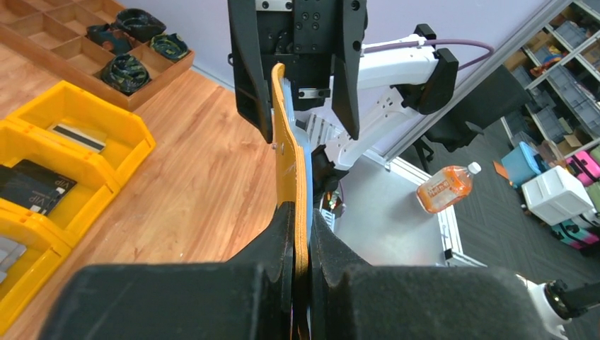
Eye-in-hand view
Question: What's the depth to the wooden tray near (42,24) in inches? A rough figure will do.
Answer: 26 in

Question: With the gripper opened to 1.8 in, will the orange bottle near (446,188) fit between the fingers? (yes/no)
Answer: no

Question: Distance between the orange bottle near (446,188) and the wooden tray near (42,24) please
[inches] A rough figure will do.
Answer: 42 in

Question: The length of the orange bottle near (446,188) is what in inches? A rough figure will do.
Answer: 8 in

